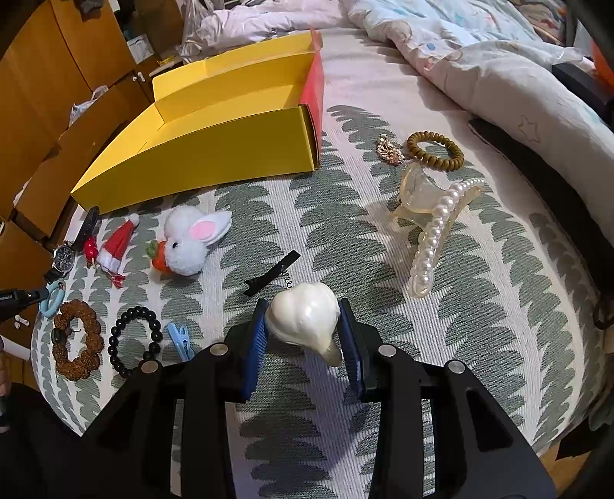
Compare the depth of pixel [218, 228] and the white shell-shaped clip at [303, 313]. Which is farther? pixel [218, 228]
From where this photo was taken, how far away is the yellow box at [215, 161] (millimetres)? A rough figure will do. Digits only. 170
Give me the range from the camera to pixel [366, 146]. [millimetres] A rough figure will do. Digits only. 194
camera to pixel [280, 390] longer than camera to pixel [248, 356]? yep
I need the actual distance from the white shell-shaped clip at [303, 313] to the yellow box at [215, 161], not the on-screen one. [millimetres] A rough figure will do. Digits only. 139
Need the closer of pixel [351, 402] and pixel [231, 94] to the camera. pixel [351, 402]
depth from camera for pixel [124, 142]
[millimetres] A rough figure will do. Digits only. 288
